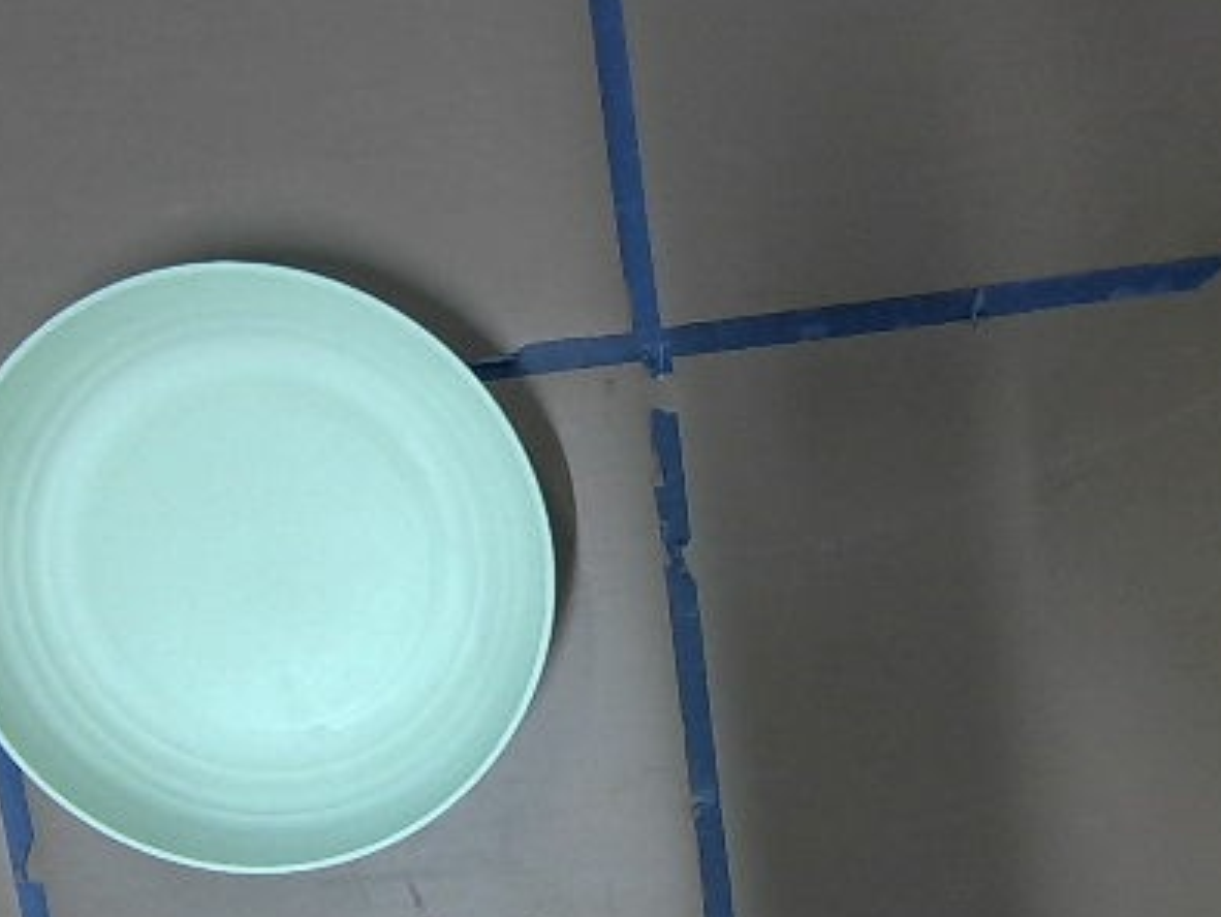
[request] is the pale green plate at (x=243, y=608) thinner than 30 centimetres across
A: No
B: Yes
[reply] B
